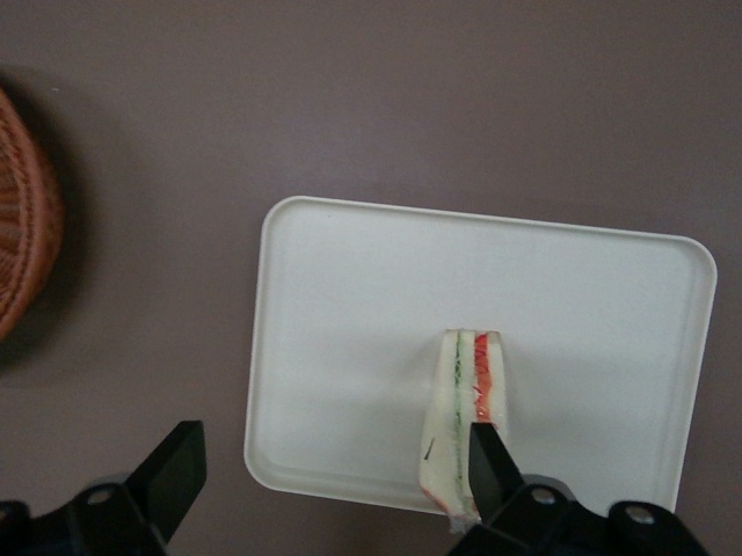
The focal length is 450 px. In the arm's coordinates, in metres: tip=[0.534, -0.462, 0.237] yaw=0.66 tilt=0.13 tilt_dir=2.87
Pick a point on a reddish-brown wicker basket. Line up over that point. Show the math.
Reddish-brown wicker basket: pixel (31, 214)
Spot straight below the gripper: (380, 328)
Offset right in the picture: about -0.270 m
Offset up in the picture: about 0.098 m
Picture right, in the arm's axes = (cos(yaw), sin(yaw)) = (cos(0.66), sin(0.66)) = (0.790, 0.613)
Picture up, in the arm's axes = (-sin(yaw), cos(yaw)) = (-0.613, 0.790)
Move = offset right * picture right + offset up * picture up = -0.270 * (0.790, 0.613) + 0.098 * (-0.613, 0.790) = (-0.273, -0.088) m
New position = tip + move = (0.534, -0.462) + (-0.273, -0.088) = (0.261, -0.550) m
Distance to move = sqrt((-0.273)^2 + (-0.088)^2) = 0.287 m
Lined up to begin with (within 0.02 m)? 0.287 >= 0.02, so no
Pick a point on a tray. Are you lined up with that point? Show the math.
Tray: pixel (601, 312)
Spot straight below the gripper: (380, 328)
Offset right in the picture: about 0.186 m
Offset up in the picture: about 0.014 m
Picture right, in the arm's axes = (cos(yaw), sin(yaw)) = (cos(0.66), sin(0.66)) = (0.790, 0.613)
Picture up, in the arm's axes = (-sin(yaw), cos(yaw)) = (-0.613, 0.790)
Move = offset right * picture right + offset up * picture up = 0.186 * (0.790, 0.613) + 0.014 * (-0.613, 0.790) = (0.138, 0.125) m
New position = tip + move = (0.534, -0.462) + (0.138, 0.125) = (0.672, -0.337) m
Distance to move = sqrt(0.138^2 + 0.125^2) = 0.186 m
Lined up (within 0.02 m)? 0.186 >= 0.02, so no
